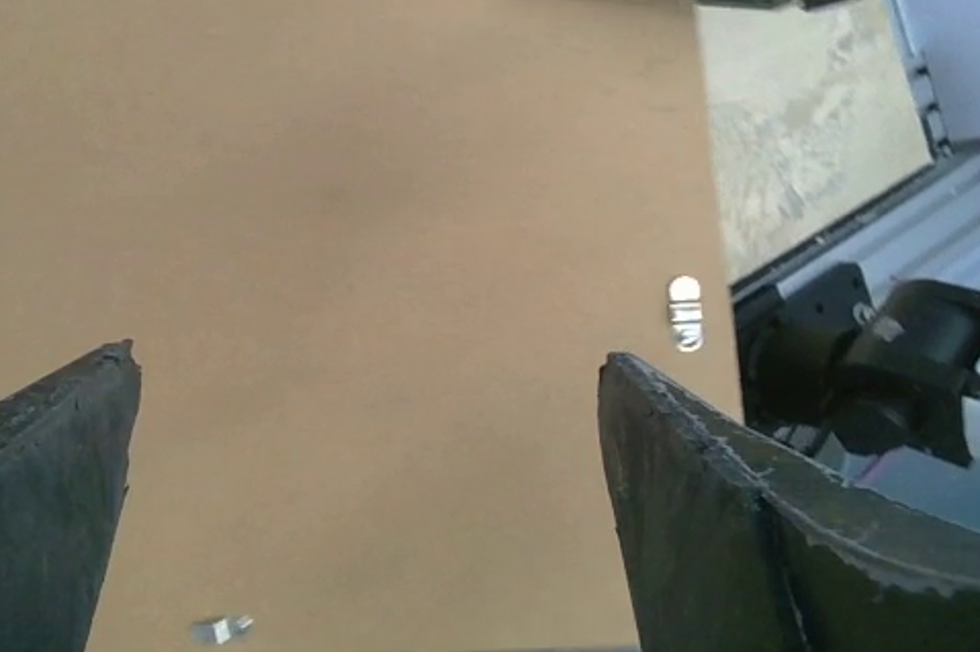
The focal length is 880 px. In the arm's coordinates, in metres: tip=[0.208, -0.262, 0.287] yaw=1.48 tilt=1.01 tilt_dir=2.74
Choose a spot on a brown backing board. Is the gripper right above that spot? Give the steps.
Brown backing board: at (226, 131)
Where the gripper would land: (181, 336)
Error right in the picture ≈ 0.008 m
Error up in the picture ≈ 0.065 m
Picture right, in the arm's axes = (cos(yaw), sin(yaw)) = (cos(1.48), sin(1.48)) = (0.091, 0.996)
Picture up, in the arm's axes = (-sin(yaw), cos(yaw)) = (-0.996, 0.091)
Move = error right · picture right + error up · picture up = 0.008 · (0.091, 0.996) + 0.065 · (-0.996, 0.091) = (-0.064, 0.014) m
Goal = tip + move = (0.208, -0.262) + (-0.064, 0.014) = (0.144, -0.248) m
Distance to move = √((-0.064)² + 0.014²) = 0.066 m
Lined up (within 0.02 m)? 0.066 ≥ 0.02, so no
